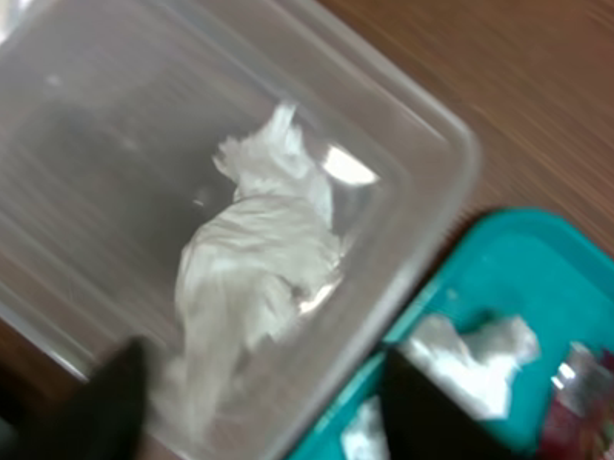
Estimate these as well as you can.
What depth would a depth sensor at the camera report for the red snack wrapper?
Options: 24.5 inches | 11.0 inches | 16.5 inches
11.0 inches

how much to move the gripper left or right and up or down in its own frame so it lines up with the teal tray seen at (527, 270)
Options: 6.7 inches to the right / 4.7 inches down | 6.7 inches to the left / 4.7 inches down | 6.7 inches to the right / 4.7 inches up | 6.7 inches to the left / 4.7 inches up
6.7 inches to the right / 4.7 inches down

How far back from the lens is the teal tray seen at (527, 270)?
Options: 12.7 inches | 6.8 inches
12.7 inches

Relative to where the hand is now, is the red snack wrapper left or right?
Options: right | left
right

